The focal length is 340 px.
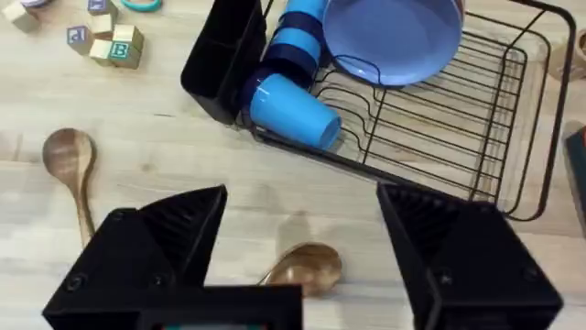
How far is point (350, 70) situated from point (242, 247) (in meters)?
0.303

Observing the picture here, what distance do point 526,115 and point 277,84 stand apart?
386 mm

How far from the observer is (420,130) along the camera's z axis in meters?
0.508

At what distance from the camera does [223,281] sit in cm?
46.0

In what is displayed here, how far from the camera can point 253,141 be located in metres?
0.506

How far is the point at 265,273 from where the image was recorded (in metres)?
0.462

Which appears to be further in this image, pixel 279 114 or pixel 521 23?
pixel 521 23

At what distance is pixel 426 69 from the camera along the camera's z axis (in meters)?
0.466

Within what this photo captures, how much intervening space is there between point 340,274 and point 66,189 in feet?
1.357

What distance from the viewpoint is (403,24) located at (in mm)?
436

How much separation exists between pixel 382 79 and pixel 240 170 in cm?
25.0

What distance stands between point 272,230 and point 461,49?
0.414 metres

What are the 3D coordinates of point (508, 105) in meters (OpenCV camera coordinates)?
(0.327, -0.084, 0.516)

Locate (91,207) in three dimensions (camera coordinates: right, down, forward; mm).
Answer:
(-299, 69, 486)

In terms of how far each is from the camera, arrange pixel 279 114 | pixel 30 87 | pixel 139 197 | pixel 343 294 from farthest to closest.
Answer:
pixel 30 87 → pixel 139 197 → pixel 343 294 → pixel 279 114

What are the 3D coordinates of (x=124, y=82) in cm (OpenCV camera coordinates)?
(-27.3, -12.5, 53.2)

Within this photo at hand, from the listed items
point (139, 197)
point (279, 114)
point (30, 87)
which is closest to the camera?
point (279, 114)

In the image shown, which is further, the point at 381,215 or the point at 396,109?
the point at 396,109

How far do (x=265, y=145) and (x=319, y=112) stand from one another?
0.130m

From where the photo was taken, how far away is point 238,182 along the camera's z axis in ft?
1.612

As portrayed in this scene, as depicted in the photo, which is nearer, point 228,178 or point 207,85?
point 207,85

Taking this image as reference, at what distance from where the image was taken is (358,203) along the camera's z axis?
0.483 meters

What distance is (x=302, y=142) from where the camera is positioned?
41.6cm
